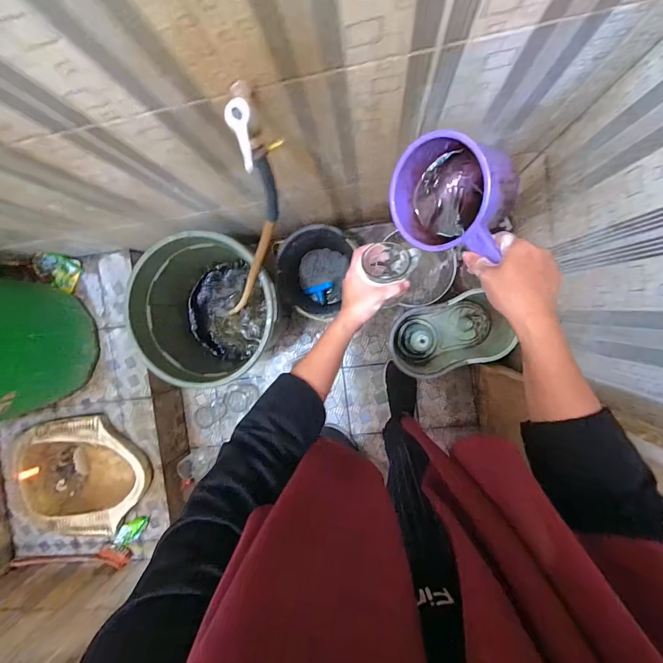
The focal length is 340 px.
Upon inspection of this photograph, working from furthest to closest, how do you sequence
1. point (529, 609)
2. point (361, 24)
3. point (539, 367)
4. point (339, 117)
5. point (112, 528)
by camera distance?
point (112, 528), point (339, 117), point (361, 24), point (539, 367), point (529, 609)

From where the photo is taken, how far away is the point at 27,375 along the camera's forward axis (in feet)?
3.469

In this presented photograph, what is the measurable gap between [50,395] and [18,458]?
215 millimetres

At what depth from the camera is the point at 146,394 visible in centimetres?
114.9

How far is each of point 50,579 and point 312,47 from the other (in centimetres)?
162.4

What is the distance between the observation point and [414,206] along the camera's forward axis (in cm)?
49.2

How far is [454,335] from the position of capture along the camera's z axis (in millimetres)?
1173

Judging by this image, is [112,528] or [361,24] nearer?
[361,24]

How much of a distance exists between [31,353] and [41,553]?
29.38 inches

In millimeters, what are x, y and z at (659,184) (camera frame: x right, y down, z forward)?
(462, -208, 477)

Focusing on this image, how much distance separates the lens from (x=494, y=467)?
33.0 cm

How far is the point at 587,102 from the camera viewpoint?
0.588 meters

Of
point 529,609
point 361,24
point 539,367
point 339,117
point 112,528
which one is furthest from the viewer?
point 112,528

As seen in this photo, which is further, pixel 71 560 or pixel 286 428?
pixel 71 560

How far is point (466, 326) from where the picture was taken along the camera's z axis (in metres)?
1.161

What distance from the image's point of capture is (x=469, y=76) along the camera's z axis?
0.481 metres

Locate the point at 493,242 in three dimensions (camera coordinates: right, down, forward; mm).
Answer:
(185, -102, 387)

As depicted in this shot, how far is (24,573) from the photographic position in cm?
122.1

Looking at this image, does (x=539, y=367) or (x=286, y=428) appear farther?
(x=286, y=428)

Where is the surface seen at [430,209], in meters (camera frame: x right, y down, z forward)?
(0.143, -0.176, 0.489)

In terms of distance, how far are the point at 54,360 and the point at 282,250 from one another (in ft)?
2.922

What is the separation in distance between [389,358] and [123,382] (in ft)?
2.975

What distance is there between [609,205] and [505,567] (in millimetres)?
629
